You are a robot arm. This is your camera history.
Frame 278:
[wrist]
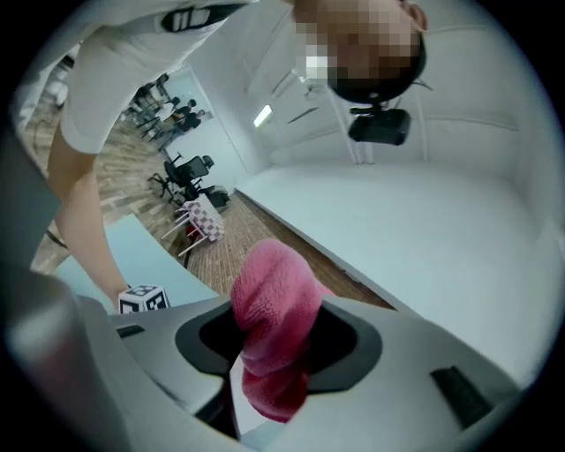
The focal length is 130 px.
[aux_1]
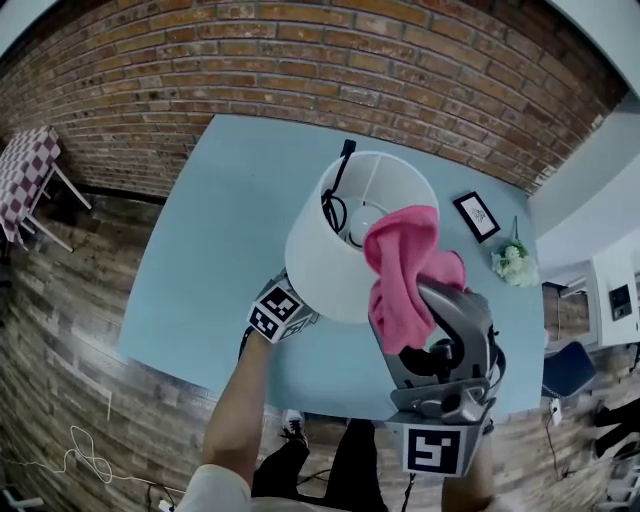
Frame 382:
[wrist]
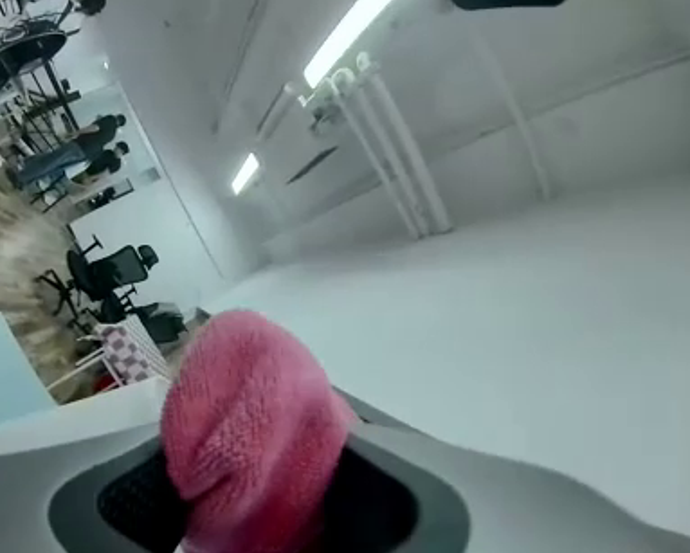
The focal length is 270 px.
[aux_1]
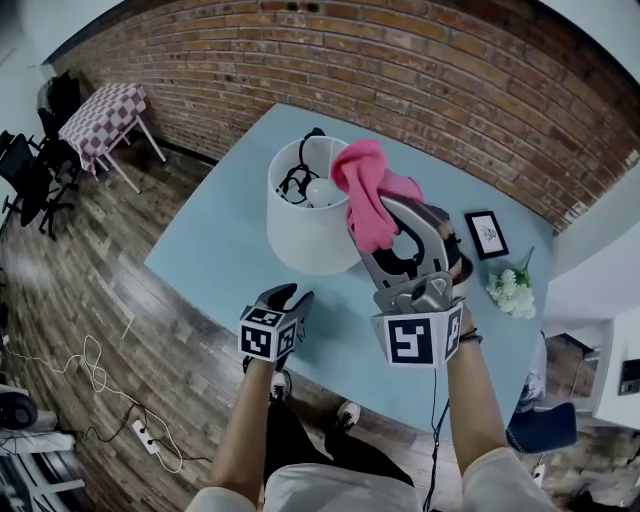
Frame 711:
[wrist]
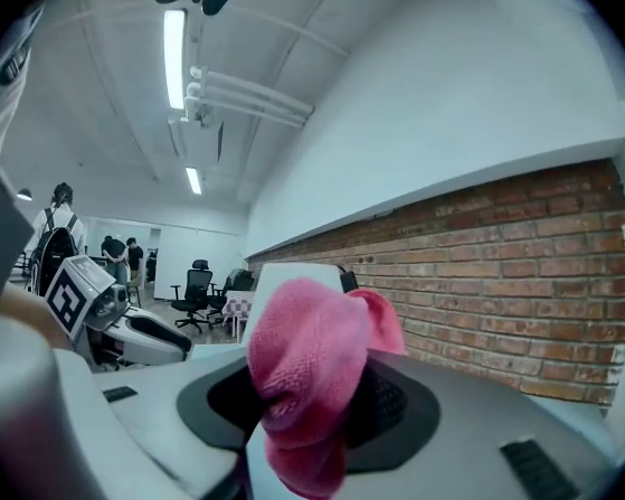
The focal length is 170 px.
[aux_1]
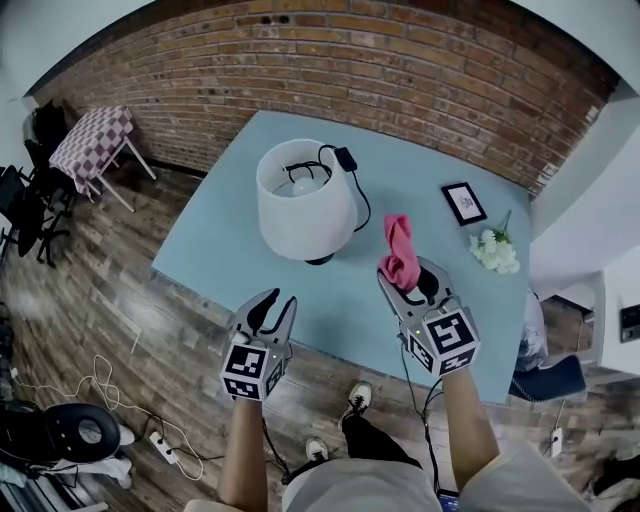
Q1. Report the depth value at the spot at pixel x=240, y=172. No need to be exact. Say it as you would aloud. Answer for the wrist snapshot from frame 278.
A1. Three hundred ninety-nine centimetres

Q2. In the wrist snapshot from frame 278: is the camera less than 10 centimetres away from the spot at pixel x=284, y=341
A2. Yes

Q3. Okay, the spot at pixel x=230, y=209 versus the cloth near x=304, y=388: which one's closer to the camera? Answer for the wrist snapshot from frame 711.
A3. The cloth near x=304, y=388

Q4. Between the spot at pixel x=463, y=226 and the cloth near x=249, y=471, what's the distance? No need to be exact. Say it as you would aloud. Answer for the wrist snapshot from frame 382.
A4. One hundred ninety-two centimetres

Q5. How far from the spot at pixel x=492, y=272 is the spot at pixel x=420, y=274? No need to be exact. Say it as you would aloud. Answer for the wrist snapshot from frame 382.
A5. Thirty-seven centimetres

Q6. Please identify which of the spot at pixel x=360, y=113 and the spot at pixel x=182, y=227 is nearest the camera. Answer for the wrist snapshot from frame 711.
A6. The spot at pixel x=360, y=113

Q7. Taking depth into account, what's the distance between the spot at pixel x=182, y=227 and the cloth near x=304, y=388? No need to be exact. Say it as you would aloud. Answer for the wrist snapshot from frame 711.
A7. Four hundred ninety centimetres

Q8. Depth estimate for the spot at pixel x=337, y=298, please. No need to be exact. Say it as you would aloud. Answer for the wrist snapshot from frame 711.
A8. Nine centimetres

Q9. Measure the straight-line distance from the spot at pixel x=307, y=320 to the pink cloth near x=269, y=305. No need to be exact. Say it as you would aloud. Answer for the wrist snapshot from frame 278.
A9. Three centimetres

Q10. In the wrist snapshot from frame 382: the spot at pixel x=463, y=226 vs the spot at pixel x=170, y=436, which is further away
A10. The spot at pixel x=463, y=226

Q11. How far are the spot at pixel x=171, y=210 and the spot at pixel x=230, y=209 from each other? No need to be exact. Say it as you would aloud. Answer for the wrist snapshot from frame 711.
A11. One hundred fifty-six centimetres

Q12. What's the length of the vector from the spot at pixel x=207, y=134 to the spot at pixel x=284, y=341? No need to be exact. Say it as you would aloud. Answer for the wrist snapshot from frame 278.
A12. Four hundred seventy-one centimetres

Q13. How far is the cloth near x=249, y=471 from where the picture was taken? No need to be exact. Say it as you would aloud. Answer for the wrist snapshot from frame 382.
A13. Six centimetres

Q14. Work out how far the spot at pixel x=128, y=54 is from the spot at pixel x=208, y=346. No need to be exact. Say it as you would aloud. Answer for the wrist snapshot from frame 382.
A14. Six hundred thirty-nine centimetres

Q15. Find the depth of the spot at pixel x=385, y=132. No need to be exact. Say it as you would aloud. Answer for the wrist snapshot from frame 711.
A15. Sixty-eight centimetres

